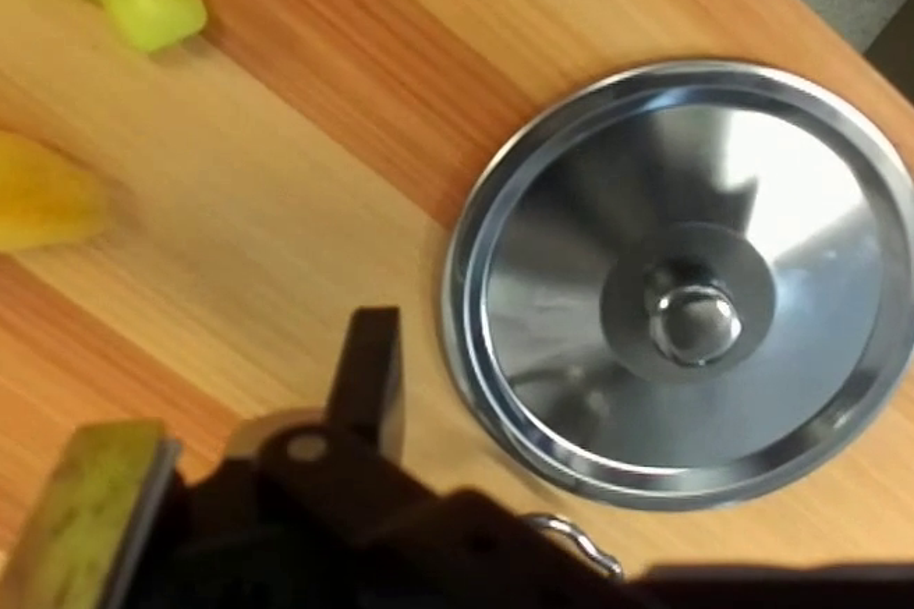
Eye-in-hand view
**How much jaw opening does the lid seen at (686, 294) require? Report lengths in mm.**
101

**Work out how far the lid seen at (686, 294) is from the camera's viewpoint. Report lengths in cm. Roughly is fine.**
21

